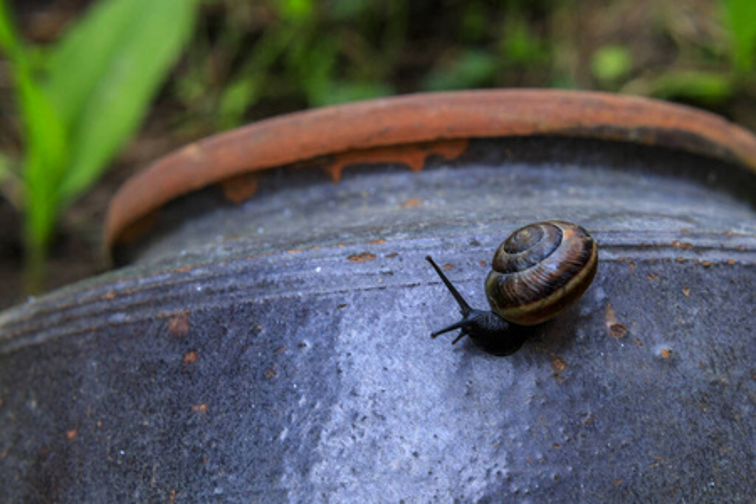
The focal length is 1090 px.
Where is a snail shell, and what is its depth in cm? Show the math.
Position in the image: (541, 271)
Edges: (493, 309), (588, 234)
Apparent size = sqrt((588 - 493)^2 + (309 - 234)^2) = 121 px
True size: about 2.2 cm
Distance from the camera = focal length * true size / apparent size = 1090 * 2.2 / 121 = 19.8 cm
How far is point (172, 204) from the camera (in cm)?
27.0
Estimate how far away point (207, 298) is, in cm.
21.4
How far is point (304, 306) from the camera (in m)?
0.207
